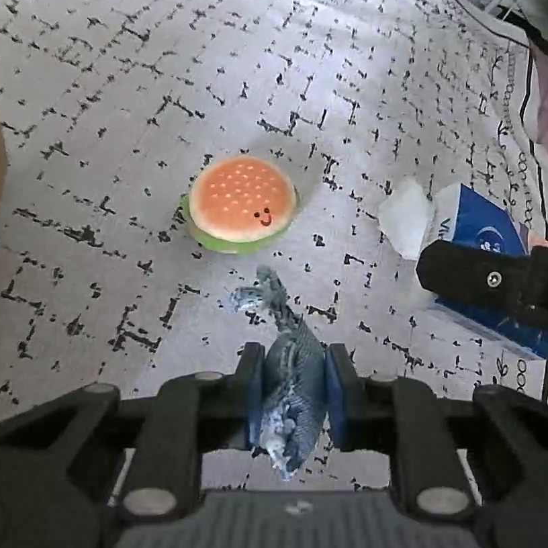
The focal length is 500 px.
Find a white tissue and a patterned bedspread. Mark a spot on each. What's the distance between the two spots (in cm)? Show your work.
White tissue: pixel (407, 214), depth ≈ 29.5 cm
Patterned bedspread: pixel (142, 8), depth ≈ 33.1 cm
Difference across the image ≈ 23.8 cm
Depth difference = 33.1 − 29.5 = 3.6 cm
Distance = √(difference across the image² + depth difference²) = √(23.8² + 3.6²) = 24.1 cm
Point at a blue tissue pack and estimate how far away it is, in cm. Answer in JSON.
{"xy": [482, 232], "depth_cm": 17.8}
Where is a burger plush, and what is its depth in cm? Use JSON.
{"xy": [244, 214], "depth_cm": 24.4}
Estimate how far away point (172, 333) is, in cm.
23.1
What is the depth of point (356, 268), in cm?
29.7
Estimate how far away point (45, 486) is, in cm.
5.7
